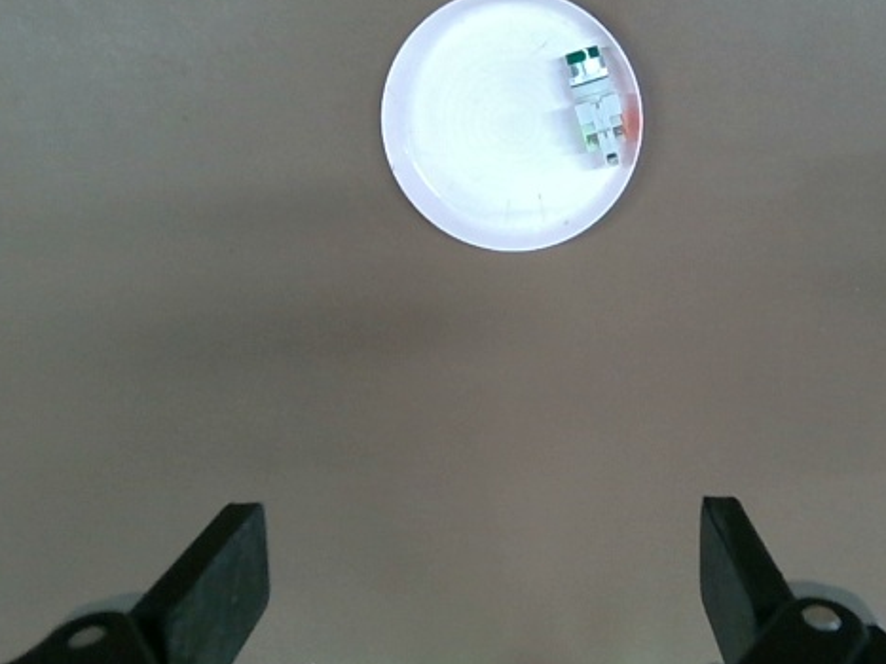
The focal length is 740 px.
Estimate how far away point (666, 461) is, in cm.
59.4
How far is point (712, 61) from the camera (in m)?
0.519
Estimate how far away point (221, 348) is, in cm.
58.4
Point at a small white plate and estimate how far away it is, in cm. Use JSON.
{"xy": [488, 158], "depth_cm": 53.9}
